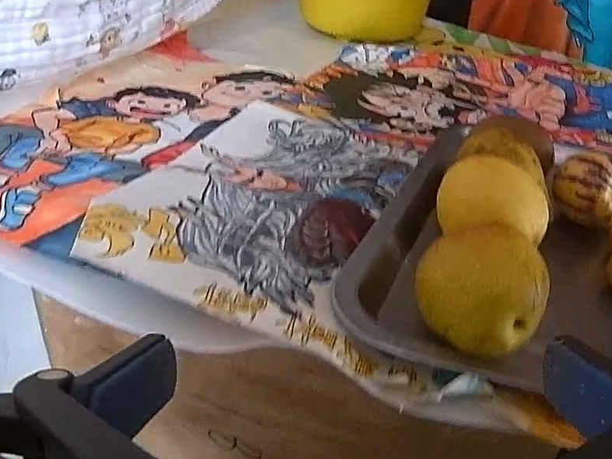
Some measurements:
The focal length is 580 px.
- required jaw opening for the yellow-green fruit located at (481, 283): 0.053 m
- which farther the striped melon located at (594, 188) or the yellow bowl located at (347, 5): The yellow bowl
- the yellow-green fruit located at (481, 283) camera distance: 0.212 m
